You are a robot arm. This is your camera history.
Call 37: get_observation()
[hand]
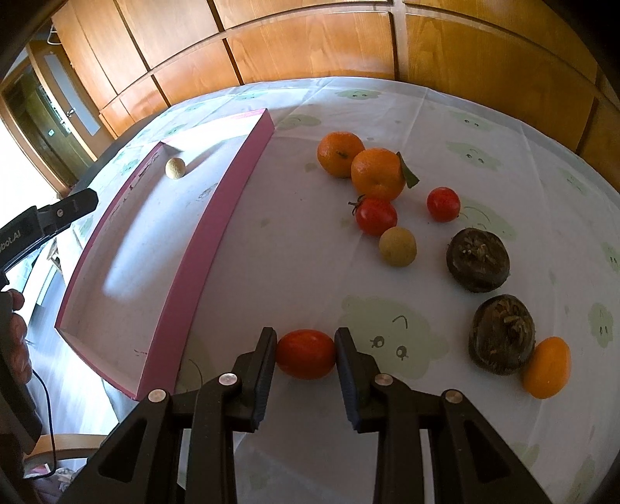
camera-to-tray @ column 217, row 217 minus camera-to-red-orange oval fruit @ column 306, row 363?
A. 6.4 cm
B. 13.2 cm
A. 6.4 cm
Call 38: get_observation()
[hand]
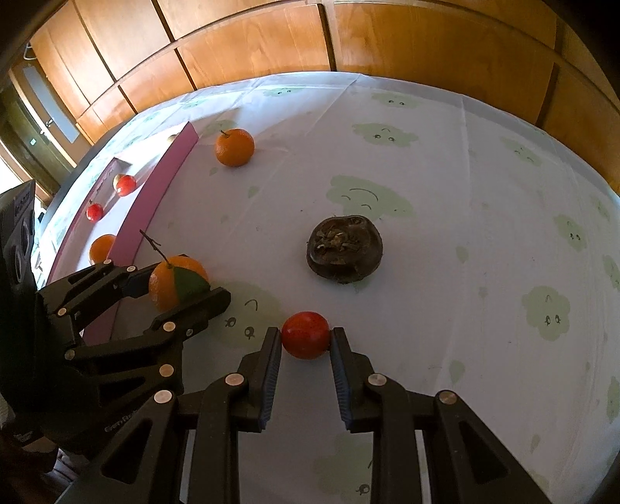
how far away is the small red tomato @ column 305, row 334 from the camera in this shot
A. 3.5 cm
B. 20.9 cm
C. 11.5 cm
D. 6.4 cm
C. 11.5 cm
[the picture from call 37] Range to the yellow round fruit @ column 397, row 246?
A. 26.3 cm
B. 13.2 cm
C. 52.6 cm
B. 13.2 cm
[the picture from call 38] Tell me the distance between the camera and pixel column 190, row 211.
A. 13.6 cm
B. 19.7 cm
B. 19.7 cm
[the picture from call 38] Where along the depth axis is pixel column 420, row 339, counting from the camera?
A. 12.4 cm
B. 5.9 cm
A. 12.4 cm
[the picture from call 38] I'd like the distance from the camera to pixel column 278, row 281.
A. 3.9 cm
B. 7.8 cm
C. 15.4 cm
C. 15.4 cm
